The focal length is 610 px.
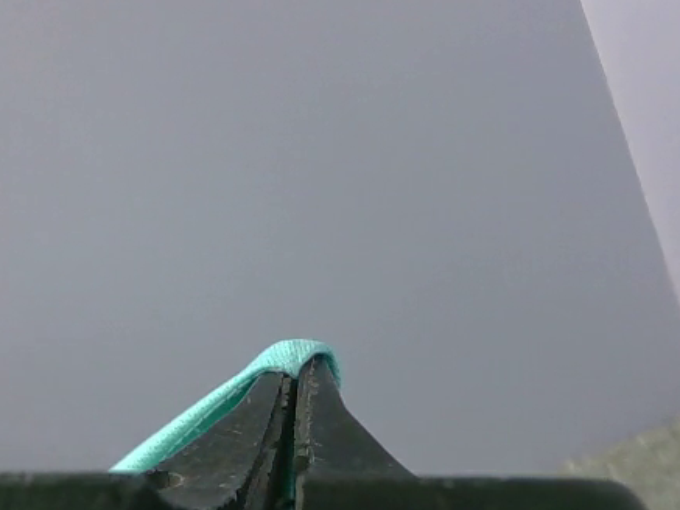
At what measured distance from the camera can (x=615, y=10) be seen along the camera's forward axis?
1.892ft

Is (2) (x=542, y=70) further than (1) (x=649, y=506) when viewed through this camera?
No

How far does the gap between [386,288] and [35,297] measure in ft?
1.439

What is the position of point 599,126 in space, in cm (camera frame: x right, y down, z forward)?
(28.3, -13.9, 68.4)

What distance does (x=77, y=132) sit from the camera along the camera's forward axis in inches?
26.57

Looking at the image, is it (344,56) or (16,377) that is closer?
(344,56)

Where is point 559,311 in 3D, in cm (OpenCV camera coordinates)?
(27.3, 7.1, 76.8)

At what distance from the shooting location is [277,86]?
66.3 cm

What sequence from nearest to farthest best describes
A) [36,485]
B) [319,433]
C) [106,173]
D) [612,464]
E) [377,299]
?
[36,485]
[319,433]
[106,173]
[377,299]
[612,464]

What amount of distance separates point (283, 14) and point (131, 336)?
43.0cm

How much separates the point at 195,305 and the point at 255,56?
30.5 centimetres

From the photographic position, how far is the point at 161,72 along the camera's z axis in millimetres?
652

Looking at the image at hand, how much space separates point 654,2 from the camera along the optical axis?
1.651ft

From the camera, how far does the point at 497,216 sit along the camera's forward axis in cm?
72.2

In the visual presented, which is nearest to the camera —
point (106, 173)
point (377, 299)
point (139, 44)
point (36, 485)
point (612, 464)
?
point (36, 485)

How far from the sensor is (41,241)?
72.2 cm

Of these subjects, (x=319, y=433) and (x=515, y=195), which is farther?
(x=515, y=195)

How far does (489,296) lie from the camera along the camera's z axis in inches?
29.91

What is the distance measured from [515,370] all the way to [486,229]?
20.3 centimetres

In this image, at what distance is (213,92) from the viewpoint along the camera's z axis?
2.173ft

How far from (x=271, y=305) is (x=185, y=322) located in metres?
0.112

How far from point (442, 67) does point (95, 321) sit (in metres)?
0.514

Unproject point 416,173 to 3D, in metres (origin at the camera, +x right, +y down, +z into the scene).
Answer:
(0.085, -0.091, 0.702)
